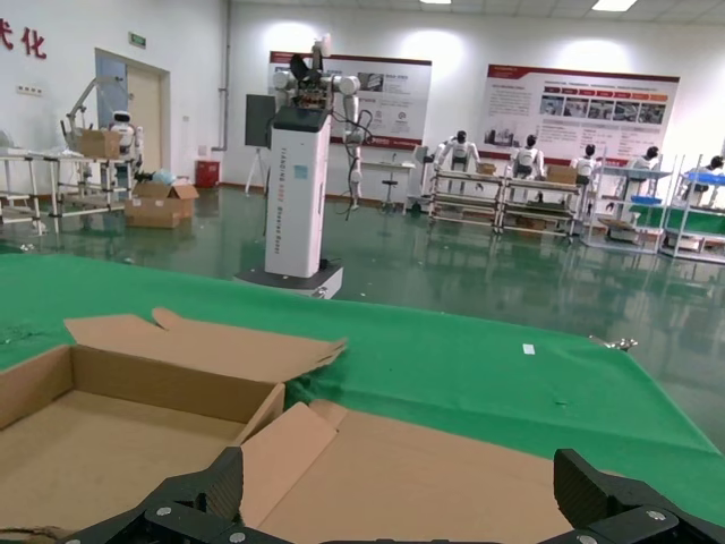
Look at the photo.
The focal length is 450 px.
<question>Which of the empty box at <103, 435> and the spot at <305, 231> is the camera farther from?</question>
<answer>spot at <305, 231></answer>
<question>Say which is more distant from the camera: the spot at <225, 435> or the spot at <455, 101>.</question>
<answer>spot at <455, 101></answer>
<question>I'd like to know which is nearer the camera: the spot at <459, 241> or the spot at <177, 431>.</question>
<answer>spot at <177, 431></answer>
